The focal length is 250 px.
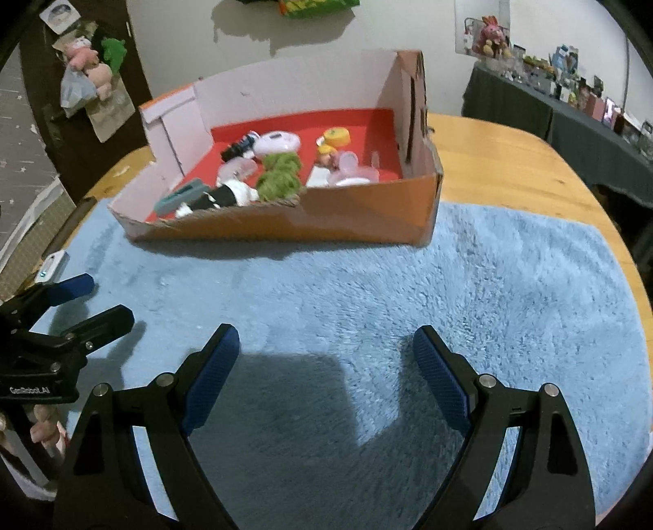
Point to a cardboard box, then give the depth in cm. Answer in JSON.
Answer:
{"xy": [327, 220], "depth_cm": 13.7}

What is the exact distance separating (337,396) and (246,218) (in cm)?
10.5

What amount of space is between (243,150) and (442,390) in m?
0.289

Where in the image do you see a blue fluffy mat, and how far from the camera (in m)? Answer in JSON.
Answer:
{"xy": [449, 285], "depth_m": 0.130}

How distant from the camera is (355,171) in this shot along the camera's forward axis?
193mm

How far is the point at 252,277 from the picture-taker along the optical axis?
15.2 centimetres

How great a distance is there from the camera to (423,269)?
5.52 inches

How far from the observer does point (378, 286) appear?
137 millimetres

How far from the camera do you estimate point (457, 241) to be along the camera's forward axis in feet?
0.491

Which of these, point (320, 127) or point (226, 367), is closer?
point (226, 367)

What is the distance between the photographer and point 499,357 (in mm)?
98

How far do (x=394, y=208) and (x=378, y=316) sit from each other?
5.7 cm

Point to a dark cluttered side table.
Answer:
(571,114)

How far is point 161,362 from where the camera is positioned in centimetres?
12.0

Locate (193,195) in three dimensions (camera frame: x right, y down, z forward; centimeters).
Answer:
(-12.4, -6.0, 21.0)

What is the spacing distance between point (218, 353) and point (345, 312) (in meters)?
0.068

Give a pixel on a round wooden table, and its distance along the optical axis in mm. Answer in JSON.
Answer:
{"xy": [510, 163], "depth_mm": 223}

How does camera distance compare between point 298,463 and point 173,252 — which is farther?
point 173,252

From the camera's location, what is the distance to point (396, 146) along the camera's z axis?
233 millimetres

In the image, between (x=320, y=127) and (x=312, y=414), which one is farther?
(x=320, y=127)

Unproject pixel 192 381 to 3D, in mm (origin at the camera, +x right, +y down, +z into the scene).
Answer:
(-42, 40, 66)
